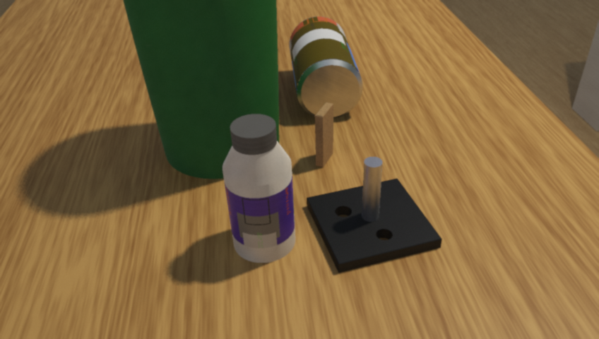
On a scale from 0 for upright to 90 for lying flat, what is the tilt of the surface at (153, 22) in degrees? Approximately 2 deg
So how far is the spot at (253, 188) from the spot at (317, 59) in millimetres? Approximately 210mm
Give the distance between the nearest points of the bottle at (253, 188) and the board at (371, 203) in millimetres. Approximately 19mm
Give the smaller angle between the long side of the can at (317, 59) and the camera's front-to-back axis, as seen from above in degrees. Approximately 3 deg
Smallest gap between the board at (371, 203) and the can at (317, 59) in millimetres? Approximately 116mm
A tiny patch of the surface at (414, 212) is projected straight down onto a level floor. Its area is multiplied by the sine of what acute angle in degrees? Approximately 90 deg
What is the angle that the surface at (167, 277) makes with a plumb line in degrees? Approximately 90 deg
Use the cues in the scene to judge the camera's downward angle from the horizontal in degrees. Approximately 36 deg
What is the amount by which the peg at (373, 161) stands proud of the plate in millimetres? Approximately 52mm
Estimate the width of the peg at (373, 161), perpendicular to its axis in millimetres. Approximately 13mm
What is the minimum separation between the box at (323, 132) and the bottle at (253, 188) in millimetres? Approximately 80mm
